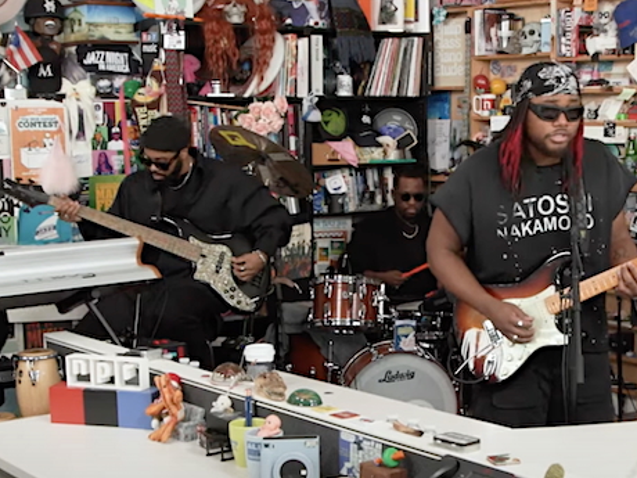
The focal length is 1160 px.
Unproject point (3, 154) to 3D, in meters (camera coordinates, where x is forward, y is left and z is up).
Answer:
(5.84, 1.51, 0.40)

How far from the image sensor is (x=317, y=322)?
5459 millimetres

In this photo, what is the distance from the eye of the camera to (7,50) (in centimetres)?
589

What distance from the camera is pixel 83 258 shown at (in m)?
4.12

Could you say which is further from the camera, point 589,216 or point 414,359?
point 414,359

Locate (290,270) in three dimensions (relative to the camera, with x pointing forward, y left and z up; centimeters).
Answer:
(680, 16, -19)

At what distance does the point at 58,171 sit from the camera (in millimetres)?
5752

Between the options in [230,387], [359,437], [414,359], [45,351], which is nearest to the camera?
[359,437]

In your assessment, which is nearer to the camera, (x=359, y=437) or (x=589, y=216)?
(x=359, y=437)

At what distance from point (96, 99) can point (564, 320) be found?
3.42 metres

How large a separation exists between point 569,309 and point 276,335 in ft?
9.45

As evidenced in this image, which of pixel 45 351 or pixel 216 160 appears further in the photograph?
pixel 216 160

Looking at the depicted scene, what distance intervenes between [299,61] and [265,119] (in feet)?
1.54

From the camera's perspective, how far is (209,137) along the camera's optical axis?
20.3ft

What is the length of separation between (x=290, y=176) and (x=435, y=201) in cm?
285

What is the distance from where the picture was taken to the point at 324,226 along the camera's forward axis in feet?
23.1

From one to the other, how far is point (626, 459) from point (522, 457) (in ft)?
0.81

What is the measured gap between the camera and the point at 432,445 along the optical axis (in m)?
2.61

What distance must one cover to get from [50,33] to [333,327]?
2.11 meters

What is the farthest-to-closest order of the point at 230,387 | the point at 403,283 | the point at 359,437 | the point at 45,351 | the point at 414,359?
the point at 403,283, the point at 414,359, the point at 45,351, the point at 230,387, the point at 359,437

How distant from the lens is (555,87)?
323cm

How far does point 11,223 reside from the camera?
5844 mm

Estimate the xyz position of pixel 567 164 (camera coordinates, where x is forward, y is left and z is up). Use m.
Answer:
(3.38, -0.74, 0.22)
